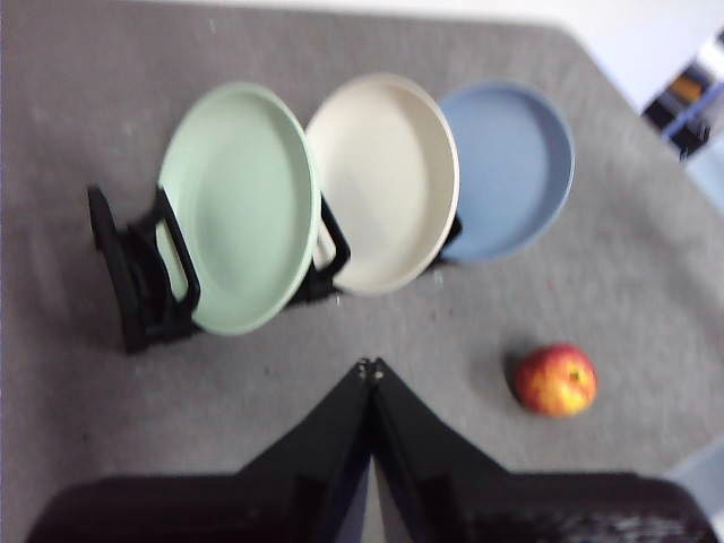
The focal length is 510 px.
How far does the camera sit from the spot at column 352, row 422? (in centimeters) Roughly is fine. Roughly 10 centimeters
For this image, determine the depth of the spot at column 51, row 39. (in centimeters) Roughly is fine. Roughly 58 centimeters
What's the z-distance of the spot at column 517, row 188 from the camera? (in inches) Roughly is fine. Roughly 21 inches
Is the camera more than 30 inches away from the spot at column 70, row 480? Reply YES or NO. NO
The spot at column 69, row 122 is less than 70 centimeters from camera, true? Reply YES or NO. YES
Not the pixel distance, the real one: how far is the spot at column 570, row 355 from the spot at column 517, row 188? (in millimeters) Roughly 179 millimeters
